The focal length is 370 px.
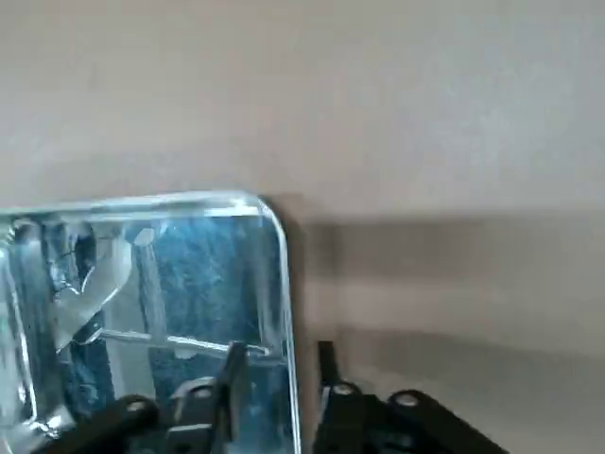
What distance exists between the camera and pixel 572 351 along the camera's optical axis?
150 mm

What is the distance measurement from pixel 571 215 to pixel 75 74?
30.0 centimetres

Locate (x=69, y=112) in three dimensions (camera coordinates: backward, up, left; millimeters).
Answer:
(-254, 82, 164)

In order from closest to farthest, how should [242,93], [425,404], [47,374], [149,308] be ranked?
[425,404]
[242,93]
[149,308]
[47,374]

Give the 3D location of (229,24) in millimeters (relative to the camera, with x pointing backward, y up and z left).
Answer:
(-197, 111, 40)

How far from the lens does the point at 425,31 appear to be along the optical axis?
0.523ft

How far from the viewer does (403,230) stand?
17.2cm

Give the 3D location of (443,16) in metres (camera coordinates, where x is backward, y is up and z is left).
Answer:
(-0.156, 0.091, -0.060)

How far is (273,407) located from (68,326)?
0.577 feet

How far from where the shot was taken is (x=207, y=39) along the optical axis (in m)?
0.20

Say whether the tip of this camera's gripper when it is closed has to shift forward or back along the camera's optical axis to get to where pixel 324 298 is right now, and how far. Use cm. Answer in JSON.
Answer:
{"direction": "forward", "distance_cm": 3.6}

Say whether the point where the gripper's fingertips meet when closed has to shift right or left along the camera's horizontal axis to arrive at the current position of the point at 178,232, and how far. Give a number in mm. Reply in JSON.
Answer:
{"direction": "left", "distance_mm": 67}

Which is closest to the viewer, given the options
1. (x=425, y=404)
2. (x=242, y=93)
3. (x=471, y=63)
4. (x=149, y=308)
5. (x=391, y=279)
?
(x=425, y=404)

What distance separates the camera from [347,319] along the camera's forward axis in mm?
188

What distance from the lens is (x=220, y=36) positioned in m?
0.20

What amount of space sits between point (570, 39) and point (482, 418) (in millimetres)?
163

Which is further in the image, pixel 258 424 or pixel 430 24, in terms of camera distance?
pixel 258 424

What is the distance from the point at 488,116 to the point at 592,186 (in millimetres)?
48

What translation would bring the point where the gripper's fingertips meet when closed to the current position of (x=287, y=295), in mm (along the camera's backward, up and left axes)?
(-38, 19, 0)

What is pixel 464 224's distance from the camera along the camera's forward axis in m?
0.16

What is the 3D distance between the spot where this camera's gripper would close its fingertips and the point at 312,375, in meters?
0.05

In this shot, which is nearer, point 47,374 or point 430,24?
point 430,24

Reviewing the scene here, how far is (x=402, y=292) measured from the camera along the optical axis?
6.90 inches

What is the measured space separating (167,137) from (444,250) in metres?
0.17

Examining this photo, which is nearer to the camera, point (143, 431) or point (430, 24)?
point (143, 431)

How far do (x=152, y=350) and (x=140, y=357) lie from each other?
0.01 meters

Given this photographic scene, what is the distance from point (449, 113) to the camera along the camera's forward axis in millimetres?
159
